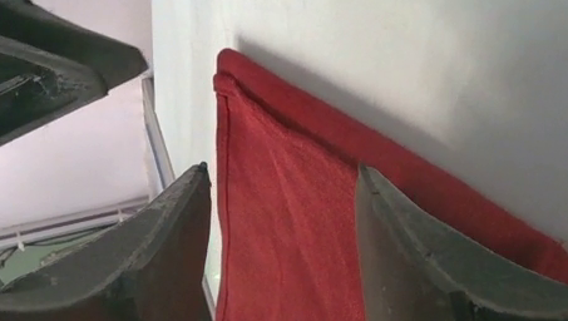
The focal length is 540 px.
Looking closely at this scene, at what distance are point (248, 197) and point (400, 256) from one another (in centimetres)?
21.5

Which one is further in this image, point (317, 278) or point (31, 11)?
point (31, 11)

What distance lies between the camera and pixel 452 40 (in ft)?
0.441

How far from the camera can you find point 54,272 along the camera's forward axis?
79mm

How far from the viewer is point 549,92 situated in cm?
10.9

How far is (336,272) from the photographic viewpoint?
8.60 inches

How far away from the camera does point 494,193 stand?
0.433 feet

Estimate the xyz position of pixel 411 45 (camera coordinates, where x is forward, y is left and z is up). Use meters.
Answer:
(0.150, -0.036, 0.032)

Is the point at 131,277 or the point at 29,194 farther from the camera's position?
the point at 29,194

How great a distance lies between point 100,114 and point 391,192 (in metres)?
0.733

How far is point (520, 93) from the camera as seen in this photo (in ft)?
0.385

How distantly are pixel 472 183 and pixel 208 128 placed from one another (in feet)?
0.980

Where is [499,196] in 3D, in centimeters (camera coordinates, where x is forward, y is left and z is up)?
(13.1, -5.2, -0.8)

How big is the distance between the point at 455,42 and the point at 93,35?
0.661ft

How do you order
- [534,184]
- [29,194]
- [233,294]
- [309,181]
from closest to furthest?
[534,184], [309,181], [233,294], [29,194]

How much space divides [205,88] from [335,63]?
0.728ft

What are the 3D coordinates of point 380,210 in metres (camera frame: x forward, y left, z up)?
(0.111, -0.020, -0.010)

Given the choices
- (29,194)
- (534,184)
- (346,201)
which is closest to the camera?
(534,184)

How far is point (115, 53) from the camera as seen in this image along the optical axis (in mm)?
271

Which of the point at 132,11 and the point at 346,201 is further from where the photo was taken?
the point at 132,11

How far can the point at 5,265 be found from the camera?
89.0 cm

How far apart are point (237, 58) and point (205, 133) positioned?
16.0cm

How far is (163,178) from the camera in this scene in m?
0.711
